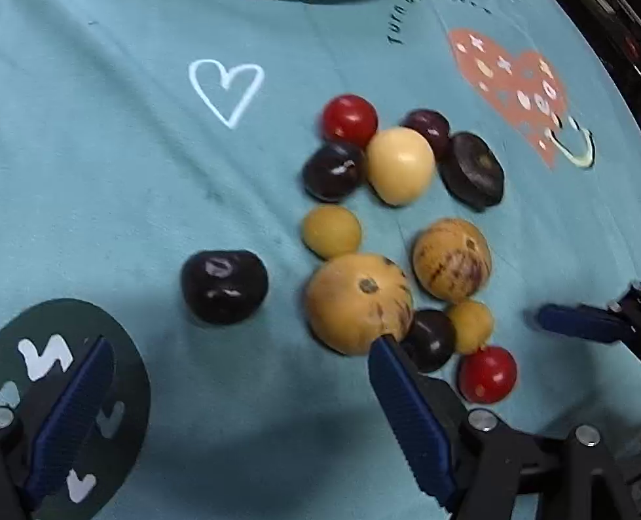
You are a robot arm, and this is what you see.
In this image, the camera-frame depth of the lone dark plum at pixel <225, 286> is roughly 14.9 cm.
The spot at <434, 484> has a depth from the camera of 7.5 cm.
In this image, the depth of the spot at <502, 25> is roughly 32.9 cm.
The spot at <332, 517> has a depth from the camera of 15.4 cm.
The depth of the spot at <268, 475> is 15.2 cm.
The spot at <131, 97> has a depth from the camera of 18.3 cm.
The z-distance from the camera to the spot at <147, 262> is 16.4 cm.
